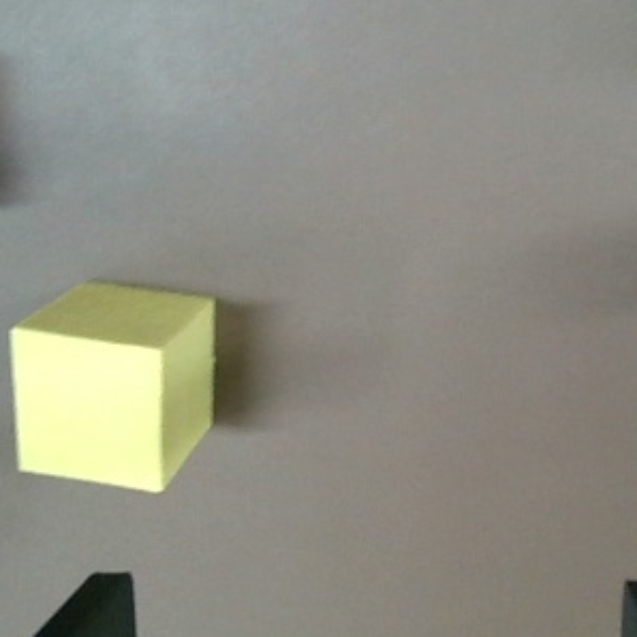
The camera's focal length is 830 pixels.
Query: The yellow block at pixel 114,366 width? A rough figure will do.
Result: Just about 8 cm.
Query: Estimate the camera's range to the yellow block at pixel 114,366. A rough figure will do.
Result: 31 cm or so.
